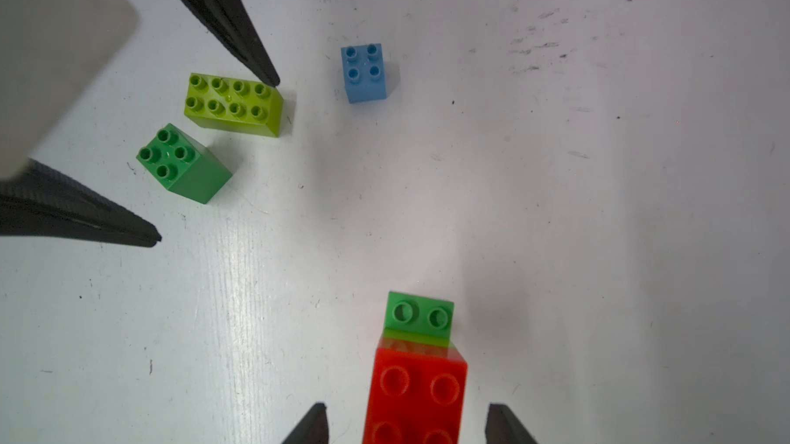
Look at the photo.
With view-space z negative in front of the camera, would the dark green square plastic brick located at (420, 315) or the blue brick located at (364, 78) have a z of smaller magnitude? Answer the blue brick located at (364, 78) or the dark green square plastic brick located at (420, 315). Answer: the dark green square plastic brick
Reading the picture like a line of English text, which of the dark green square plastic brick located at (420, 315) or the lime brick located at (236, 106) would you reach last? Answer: the dark green square plastic brick
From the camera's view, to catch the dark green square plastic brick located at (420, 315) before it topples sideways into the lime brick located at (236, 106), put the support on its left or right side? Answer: left
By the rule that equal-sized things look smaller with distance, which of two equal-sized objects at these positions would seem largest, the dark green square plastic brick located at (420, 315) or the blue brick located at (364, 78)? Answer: the dark green square plastic brick
